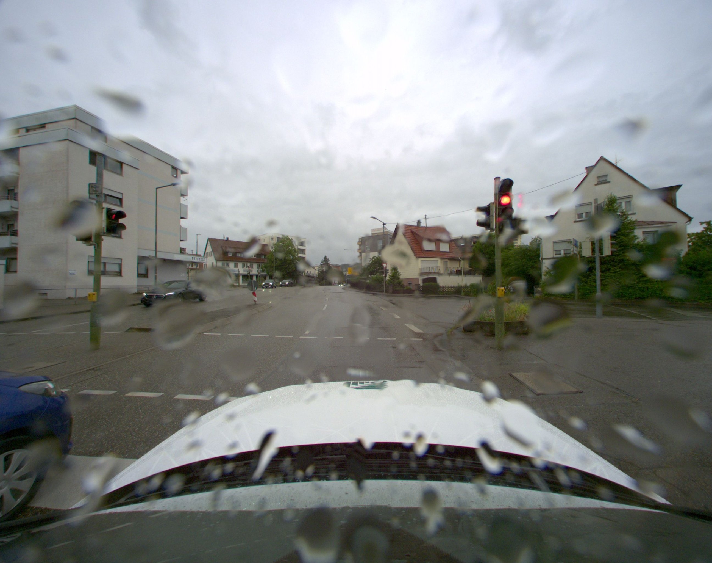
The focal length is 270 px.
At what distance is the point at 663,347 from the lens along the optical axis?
4995 mm

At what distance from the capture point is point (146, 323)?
9405mm

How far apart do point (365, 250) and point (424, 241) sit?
32210 mm

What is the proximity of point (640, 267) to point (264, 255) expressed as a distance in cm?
7799

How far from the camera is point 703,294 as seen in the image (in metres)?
15.7

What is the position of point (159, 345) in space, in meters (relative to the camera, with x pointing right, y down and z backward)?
(-4.61, 1.49, -6.09)

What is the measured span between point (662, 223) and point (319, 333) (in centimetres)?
2545

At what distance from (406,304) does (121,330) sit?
42.9ft

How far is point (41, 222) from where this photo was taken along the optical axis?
2057cm

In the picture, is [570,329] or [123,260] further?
[123,260]

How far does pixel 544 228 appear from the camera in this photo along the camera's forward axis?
2332 cm

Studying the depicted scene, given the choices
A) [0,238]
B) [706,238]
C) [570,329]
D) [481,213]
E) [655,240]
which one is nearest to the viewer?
[481,213]

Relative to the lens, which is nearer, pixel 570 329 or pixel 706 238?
pixel 570 329

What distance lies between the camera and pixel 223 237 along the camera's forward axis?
75.5 meters

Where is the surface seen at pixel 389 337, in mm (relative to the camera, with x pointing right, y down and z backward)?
(765, 1528, -7115)

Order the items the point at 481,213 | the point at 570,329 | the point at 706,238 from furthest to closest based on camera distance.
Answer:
1. the point at 706,238
2. the point at 570,329
3. the point at 481,213

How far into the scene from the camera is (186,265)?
32.2 meters

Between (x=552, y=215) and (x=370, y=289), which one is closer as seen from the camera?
(x=552, y=215)

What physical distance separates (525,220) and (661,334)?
443 cm

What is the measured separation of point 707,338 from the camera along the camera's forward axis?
563 centimetres

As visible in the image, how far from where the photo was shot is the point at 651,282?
17.1 metres

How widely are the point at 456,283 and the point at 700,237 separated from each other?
72.3ft

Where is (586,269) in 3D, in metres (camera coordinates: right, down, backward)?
(16.98, -0.75, -20.09)
